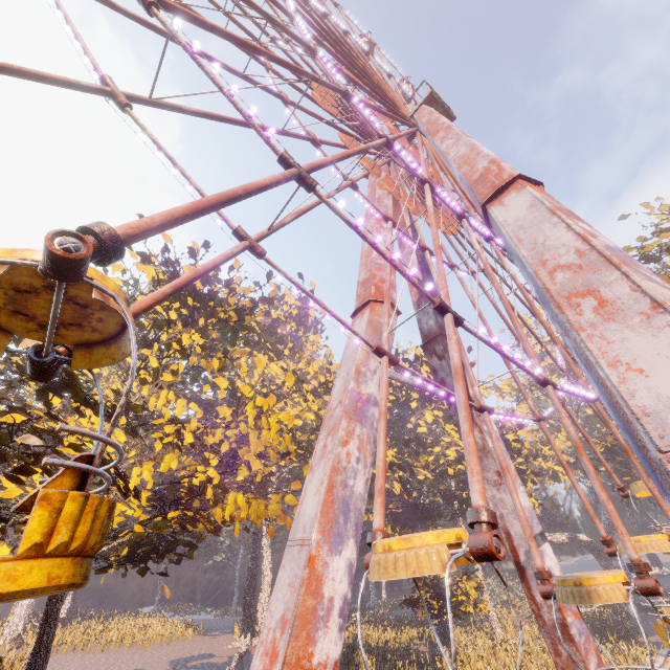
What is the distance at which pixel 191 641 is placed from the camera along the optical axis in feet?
110

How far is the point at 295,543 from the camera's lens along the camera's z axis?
7.55 m

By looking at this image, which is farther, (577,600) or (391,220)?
(391,220)

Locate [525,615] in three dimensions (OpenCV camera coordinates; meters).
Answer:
(25.15, 37.07, 44.34)

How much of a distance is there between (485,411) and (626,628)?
37765 millimetres

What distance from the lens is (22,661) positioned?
81.5ft

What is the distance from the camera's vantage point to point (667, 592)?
45.7 meters

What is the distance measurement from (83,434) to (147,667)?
34.6 metres

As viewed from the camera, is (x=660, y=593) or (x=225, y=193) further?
(x=660, y=593)

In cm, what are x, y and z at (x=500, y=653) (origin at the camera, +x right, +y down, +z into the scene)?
(1316, 2528, 2656)

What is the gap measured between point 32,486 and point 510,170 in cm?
5014

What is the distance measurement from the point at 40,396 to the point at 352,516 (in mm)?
7391

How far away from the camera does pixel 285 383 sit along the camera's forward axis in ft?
112

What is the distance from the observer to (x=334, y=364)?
48969 mm

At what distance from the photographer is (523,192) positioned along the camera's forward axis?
852 centimetres

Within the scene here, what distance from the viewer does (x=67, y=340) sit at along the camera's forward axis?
12.8 feet

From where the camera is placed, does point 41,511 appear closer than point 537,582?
Yes

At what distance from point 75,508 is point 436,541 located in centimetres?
398

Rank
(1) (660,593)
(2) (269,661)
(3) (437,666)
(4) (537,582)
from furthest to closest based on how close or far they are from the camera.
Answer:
1. (3) (437,666)
2. (4) (537,582)
3. (1) (660,593)
4. (2) (269,661)

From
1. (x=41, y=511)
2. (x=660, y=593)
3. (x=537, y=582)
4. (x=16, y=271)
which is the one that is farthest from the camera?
(x=537, y=582)

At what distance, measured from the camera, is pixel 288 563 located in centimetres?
734

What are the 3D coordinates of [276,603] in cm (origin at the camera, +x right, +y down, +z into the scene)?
(-119, 550, 687)

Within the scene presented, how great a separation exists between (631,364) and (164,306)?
15.8 meters
